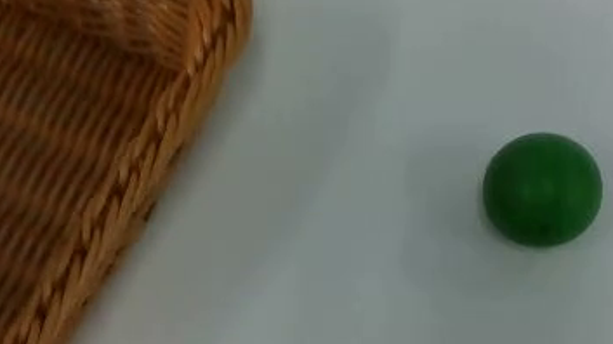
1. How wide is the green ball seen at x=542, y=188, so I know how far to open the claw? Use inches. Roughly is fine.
Approximately 2 in.
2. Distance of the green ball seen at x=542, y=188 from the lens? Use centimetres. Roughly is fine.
Approximately 38 cm.
